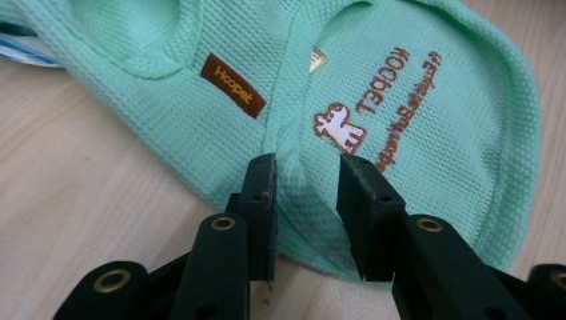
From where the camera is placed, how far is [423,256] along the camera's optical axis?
0.059 meters

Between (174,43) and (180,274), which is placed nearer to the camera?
(180,274)

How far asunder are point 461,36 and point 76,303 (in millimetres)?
198

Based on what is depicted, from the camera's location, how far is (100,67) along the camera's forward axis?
9.8 cm

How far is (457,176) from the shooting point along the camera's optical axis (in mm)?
122

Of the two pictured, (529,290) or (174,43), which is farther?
(174,43)

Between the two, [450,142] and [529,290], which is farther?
[450,142]

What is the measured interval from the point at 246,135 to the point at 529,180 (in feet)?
0.439

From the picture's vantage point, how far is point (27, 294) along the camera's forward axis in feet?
0.325

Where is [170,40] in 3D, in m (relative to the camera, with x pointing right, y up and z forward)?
(-0.044, 0.047, 0.112)

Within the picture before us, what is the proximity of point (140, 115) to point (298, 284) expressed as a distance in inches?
3.35

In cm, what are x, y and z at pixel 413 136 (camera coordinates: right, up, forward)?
(5.6, 1.0, 12.5)

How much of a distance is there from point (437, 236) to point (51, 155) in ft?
0.452

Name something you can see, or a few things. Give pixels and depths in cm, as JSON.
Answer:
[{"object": "green fabric", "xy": [429, 112], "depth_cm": 13.1}]

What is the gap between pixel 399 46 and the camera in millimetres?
148

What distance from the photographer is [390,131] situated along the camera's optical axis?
4.87 inches

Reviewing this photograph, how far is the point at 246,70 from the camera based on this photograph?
0.372 feet

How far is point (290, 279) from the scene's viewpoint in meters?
0.113
